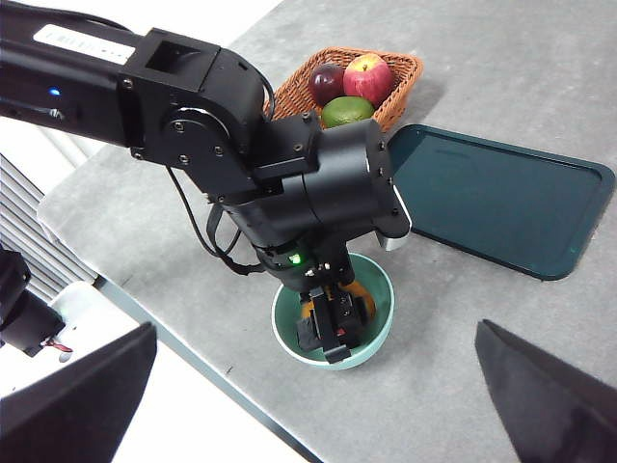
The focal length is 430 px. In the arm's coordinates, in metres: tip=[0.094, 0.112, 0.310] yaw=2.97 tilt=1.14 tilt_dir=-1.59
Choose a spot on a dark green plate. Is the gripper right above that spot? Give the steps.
Dark green plate: at (493, 206)
Where the gripper would land: below the image
Error right in the image ≈ 0.115 m
Error up in the image ≈ 0.290 m
Image right, in the arm's axes = (cos(yaw), sin(yaw)) = (cos(2.97), sin(2.97)) = (-0.985, 0.171)
Image up, in the arm's axes = (-sin(yaw), cos(yaw)) = (-0.171, -0.985)
Move = error right × image right + error up × image up = 0.115 × (-0.985, 0.171) + 0.290 × (-0.171, -0.985) = (-0.163, -0.266) m
New position = tip + move = (0.094, 0.112) + (-0.163, -0.266) = (-0.069, -0.154) m
Distance to move = √((-0.163)² + (-0.266)²) = 0.312 m
Lined up (within 0.02 m)? 0.312 ≥ 0.02, so no
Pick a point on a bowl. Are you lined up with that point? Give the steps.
Bowl: at (384, 288)
Where the gripper would land: below the image
Error right in the image ≈ -0.012 m
Error up in the image ≈ 0.180 m
Image right, in the arm's axes = (cos(yaw), sin(yaw)) = (cos(2.97), sin(2.97)) = (-0.985, 0.171)
Image up, in the arm's axes = (-sin(yaw), cos(yaw)) = (-0.171, -0.985)
Move = error right × image right + error up × image up = -0.012 × (-0.985, 0.171) + 0.180 × (-0.171, -0.985) = (-0.019, -0.179) m
New position = tip + move = (0.094, 0.112) + (-0.019, -0.179) = (0.075, -0.067) m
Distance to move = √((-0.019)² + (-0.179)²) = 0.180 m
Lined up (within 0.02 m)? 0.180 ≥ 0.02, so no
